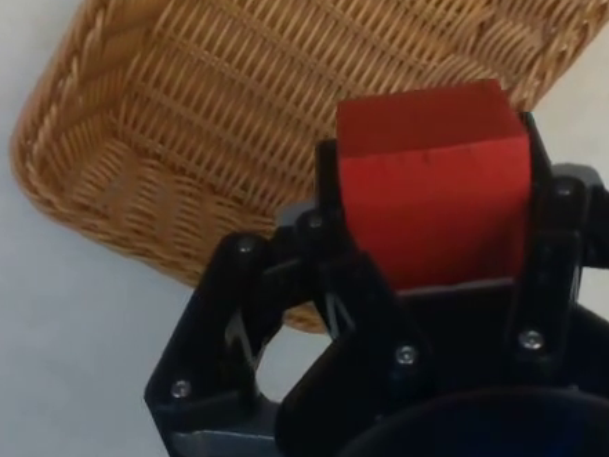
Input: How far do you reckon the spot at pixel (126, 4) is from the spot at pixel (350, 89) in inches? Answer in JSON.
Output: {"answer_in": 4.6}
Input: Could you work out the distance between the spot at pixel (576, 155) and the spot at pixel (69, 166) in inches? Answer in JSON.
Output: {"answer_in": 10.4}
Input: Tell which is farther away: the spot at pixel (126, 4) or the spot at pixel (379, 90). Answer in JSON.
Output: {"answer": "spot at pixel (379, 90)"}
Input: For this image, determine the depth of the spot at pixel (69, 166). (in inches) Answer in JSON.
Output: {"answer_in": 15.8}
Input: Camera-to-spot at pixel (107, 200) range in inches? Answer in JSON.
Output: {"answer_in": 16.0}
Input: Work out how far the spot at pixel (379, 90) is from the spot at pixel (406, 62). (in inches) Answer in JSON.
Output: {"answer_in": 0.7}
